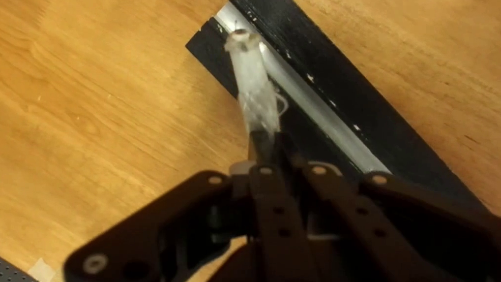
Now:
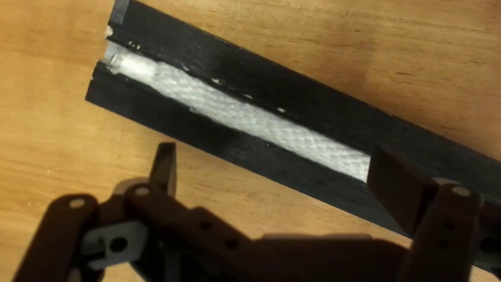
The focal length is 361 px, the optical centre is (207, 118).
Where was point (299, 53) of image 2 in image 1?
[384, 82]
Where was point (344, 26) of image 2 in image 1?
[437, 75]
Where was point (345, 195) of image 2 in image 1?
hidden
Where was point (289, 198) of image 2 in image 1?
hidden
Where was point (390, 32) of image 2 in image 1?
[475, 96]
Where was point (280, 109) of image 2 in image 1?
[356, 126]
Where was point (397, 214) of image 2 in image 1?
on the gripper
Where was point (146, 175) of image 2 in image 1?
[195, 135]
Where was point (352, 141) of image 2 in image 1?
[411, 179]
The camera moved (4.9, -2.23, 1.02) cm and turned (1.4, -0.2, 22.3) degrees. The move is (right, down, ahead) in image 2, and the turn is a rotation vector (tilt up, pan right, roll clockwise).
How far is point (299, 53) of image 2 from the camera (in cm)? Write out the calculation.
In image 1: (384, 82)
Lens distortion: small
Corrected for the turn = (384, 82) rotated by (-1.4, 0.2, -22.3) degrees = (360, 26)
Disparity in x = 360 - 299 = 61 px
Pixels from centre = 360 - 207 = 153 px
Depth = (focal length · move right - pixels from centre · move ahead) / disparity = (361 · 4.9 - 153 · 1.02) / 61 = (1768.9 - 156.06) / 61 = 1612.84 / 61 = 26.4 cm
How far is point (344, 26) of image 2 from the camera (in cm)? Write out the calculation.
In image 1: (437, 75)
Lens distortion: small
Corrected for the turn = (437, 75) rotated by (-1.4, 0.2, -22.3) degrees = (406, 0)
Disparity in x = 406 - 344 = 62 px
Pixels from centre = 406 - 207 = 199 px
Depth = (focal length · move right - pixels from centre · move ahead) / disparity = (361 · 4.9 - 199 · 1.02) / 62 = (1768.9 - 202.98) / 62 = 1565.92 / 62 = 25.3 cm
